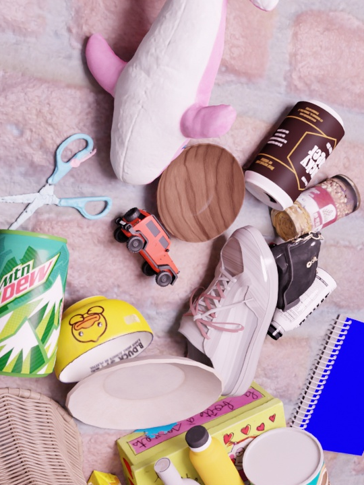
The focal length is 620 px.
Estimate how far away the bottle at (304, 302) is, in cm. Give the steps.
Edge pixels: (269, 335), (330, 275)
Real span parallel to the image plane ~ 11.8 cm
Span in pixels = sqrt((330 - 269)**2 + (335 - 275)**2) = 86 px
Distance from the camera = focal length * real span / span in pixels = 620 * 11.8 / 86 = 85.1 cm
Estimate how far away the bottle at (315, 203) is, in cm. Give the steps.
Edge pixels: (275, 231), (356, 186)
Real span parallel to the image plane ~ 12.2 cm
Span in pixels = sqrt((356 - 275)**2 + (231 - 186)**2) = 93 px
Distance from the camera = focal length * real span / span in pixels = 620 * 12.2 / 93 = 81.3 cm
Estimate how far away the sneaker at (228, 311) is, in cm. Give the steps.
Edge pixels: (268, 244), (221, 394)
Real span parallel to the image plane ~ 19.5 cm
Span in pixels = sqrt((268 - 221)**2 + (394 - 244)**2) = 157 px
Distance from the camera = focal length * real span / span in pixels = 620 * 19.5 / 157 = 77.0 cm
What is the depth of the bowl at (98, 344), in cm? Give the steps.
Edge pixels: (58, 338), (153, 338)
Real span parallel to the image plane ~ 10.8 cm
Span in pixels = 153 - 58 = 95 px
Distance from the camera = focal length * real span / span in pixels = 620 * 10.8 / 95 = 70.5 cm
